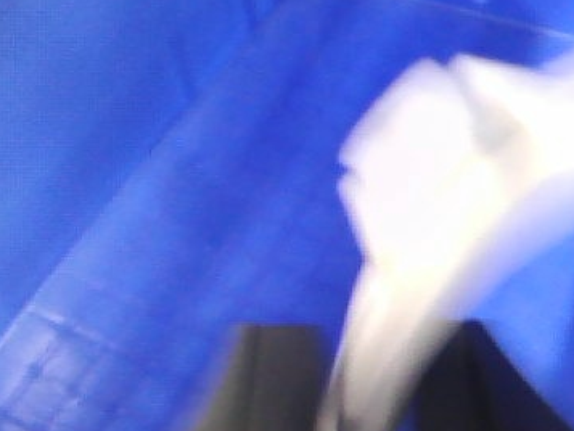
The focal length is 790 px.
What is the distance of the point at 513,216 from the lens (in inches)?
4.24

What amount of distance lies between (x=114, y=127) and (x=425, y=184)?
274 mm

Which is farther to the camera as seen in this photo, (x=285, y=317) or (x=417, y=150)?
(x=285, y=317)

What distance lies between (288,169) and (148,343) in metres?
0.107

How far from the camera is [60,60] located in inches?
12.83

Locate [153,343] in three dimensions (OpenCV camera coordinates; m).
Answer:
(-0.055, 0.053, 0.340)

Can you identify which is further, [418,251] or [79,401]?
[79,401]

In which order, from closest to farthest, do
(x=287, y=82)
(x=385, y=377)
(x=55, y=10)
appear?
(x=385, y=377) < (x=55, y=10) < (x=287, y=82)

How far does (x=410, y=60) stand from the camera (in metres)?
0.428

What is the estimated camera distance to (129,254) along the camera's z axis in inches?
14.45

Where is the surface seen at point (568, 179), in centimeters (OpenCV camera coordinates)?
(3.9, -0.5, 10.7)

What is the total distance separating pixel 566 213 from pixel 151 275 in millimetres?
191

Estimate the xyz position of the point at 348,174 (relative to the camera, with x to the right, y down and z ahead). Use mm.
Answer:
(30, -20, 389)

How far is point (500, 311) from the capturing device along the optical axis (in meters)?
0.337

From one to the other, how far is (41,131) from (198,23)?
11.1 centimetres

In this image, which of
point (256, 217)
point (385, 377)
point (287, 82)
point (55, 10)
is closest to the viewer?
point (385, 377)

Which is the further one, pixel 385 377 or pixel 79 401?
pixel 79 401

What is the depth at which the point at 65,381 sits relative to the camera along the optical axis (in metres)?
0.334

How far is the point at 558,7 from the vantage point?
42.7 cm

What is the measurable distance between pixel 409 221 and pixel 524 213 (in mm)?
18

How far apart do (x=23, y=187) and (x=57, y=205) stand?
0.024 meters

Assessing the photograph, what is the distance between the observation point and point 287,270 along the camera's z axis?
35.5cm

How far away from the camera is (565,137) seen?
0.358 ft
